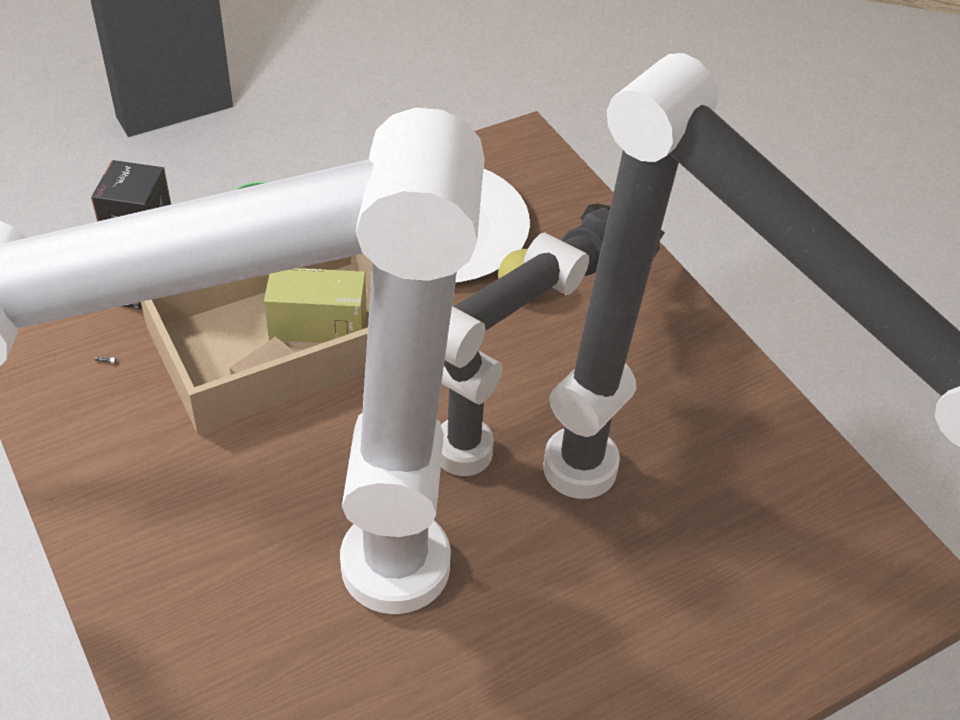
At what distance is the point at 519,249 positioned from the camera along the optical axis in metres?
1.683

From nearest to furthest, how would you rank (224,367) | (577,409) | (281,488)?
(577,409) < (281,488) < (224,367)

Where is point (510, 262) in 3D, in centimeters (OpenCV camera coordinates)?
(4.1, -13.1, 166.4)

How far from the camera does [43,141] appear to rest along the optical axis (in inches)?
129.84

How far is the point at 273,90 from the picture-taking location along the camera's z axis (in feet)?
11.445

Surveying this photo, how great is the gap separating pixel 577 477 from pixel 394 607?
0.269 meters

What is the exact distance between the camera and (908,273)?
3102 millimetres

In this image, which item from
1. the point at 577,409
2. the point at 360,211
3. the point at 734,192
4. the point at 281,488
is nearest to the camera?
the point at 360,211

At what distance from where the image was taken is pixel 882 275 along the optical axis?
1075mm

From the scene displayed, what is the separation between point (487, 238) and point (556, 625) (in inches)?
24.57

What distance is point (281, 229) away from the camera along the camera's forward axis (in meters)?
0.975

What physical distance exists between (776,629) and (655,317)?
0.484 meters

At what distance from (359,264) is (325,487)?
355 mm

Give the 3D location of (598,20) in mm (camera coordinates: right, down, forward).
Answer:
(363, -1040, 3791)

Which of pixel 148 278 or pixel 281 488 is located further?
pixel 281 488

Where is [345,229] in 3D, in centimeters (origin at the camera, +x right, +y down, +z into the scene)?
(-10.6, -10.2, 97.1)

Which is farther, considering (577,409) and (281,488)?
(281,488)

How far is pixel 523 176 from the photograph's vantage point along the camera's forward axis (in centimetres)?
187.6

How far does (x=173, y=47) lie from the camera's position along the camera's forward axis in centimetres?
320.1

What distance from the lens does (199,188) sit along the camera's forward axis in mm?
3200

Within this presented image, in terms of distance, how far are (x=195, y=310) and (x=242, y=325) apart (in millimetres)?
66

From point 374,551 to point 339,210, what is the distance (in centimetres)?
48.8
